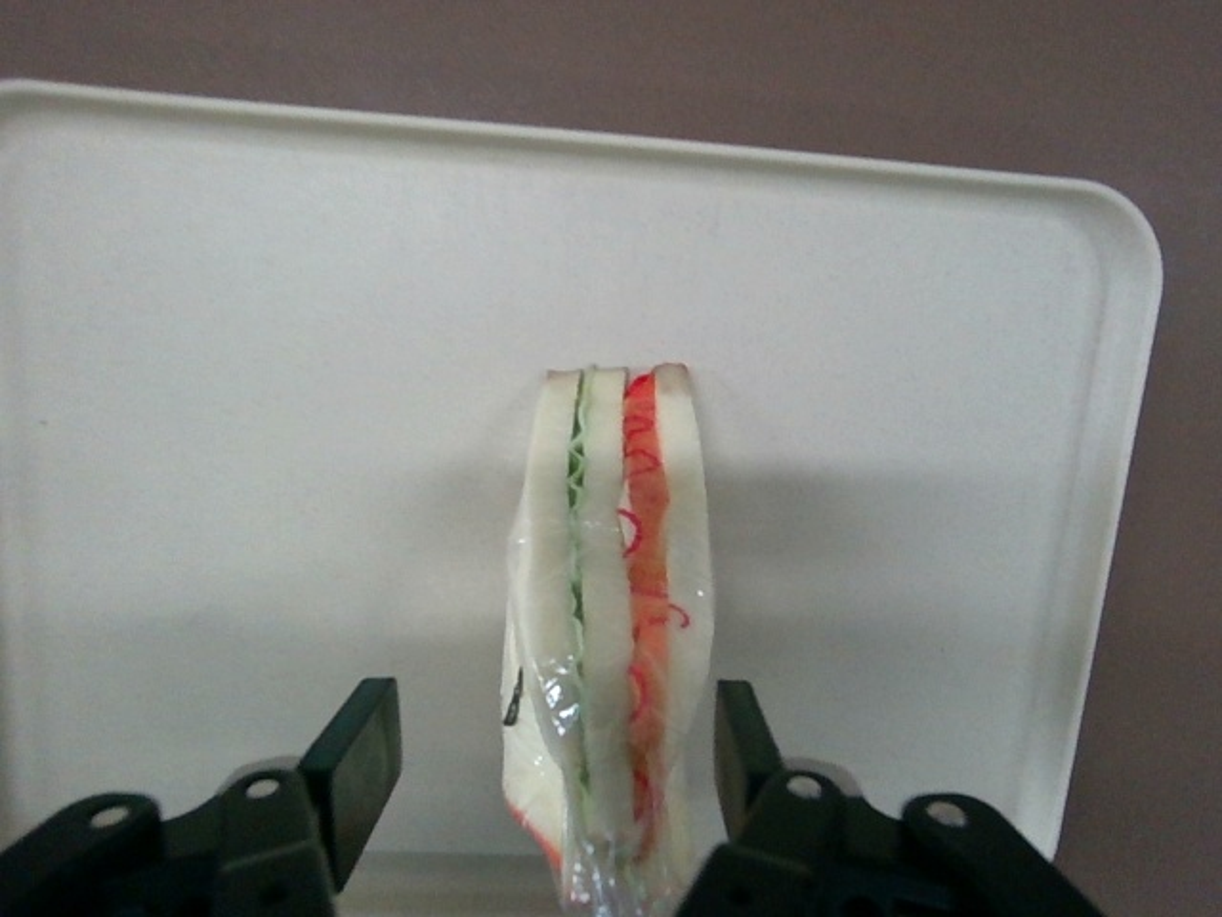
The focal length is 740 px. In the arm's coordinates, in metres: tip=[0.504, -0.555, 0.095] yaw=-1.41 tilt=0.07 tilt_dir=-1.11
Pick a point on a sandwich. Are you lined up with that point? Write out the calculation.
Sandwich: pixel (606, 661)
Where the gripper would land: (561, 671)
Offset right in the image ≈ 0.011 m
Offset up in the image ≈ 0.001 m
Image right, in the arm's axes = (cos(yaw), sin(yaw)) = (cos(-1.41), sin(-1.41)) = (0.160, -0.987)
Image up, in the arm's axes = (-sin(yaw), cos(yaw)) = (0.987, 0.160)
Move = offset right × image right + offset up × image up = 0.011 × (0.160, -0.987) + 0.001 × (0.987, 0.160) = (0.003, -0.011) m
Target = tip + move = (0.504, -0.555) + (0.003, -0.011) = (0.507, -0.566) m
Distance to move = √(0.003² + (-0.011)²) = 0.011 m
Lined up (within 0.02 m)? 0.011 < 0.02, so yes
